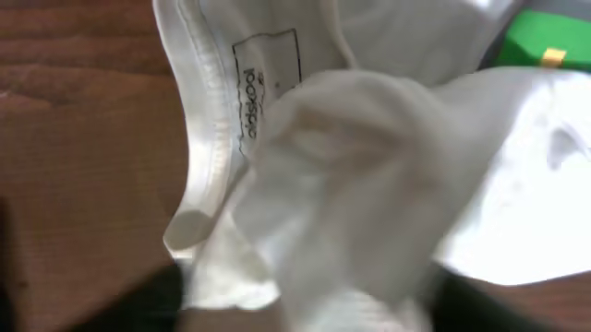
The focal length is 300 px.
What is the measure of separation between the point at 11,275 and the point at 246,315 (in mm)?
151

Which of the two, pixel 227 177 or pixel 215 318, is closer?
pixel 227 177

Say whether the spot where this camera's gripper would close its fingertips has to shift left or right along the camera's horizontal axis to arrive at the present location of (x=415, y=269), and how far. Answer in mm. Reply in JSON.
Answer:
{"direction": "right", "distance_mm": 32}

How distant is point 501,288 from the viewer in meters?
0.172

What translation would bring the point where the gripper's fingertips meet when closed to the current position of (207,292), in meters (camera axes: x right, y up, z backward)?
(-0.042, -0.026, -0.047)

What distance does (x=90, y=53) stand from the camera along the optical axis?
14.2 cm

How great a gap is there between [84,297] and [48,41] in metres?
0.154

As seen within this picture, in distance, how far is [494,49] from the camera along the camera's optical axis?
0.428 ft

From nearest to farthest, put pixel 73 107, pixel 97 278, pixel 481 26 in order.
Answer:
pixel 481 26 < pixel 73 107 < pixel 97 278

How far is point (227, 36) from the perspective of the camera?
13.7 cm

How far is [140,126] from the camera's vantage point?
0.153m

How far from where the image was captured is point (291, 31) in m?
0.135

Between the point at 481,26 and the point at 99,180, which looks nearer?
the point at 481,26

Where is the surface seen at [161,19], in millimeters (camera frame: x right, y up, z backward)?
(-62, 67, -136)

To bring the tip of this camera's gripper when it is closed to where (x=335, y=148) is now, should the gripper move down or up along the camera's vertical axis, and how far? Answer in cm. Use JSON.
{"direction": "up", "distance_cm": 4.0}

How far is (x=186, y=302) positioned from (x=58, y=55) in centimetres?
13.6

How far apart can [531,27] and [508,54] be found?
12 mm

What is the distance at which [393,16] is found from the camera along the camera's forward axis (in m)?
0.130

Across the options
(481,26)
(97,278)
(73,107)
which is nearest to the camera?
(481,26)

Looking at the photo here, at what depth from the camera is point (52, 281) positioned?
0.617 ft

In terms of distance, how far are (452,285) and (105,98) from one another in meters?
0.167

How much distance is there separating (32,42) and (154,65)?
59mm

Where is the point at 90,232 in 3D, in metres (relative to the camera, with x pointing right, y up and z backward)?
(-0.122, -0.039, -0.175)

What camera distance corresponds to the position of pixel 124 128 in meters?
0.153

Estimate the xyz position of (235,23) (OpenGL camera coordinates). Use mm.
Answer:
(-28, 65, -135)

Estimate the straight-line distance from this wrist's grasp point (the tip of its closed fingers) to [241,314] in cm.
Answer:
11.6
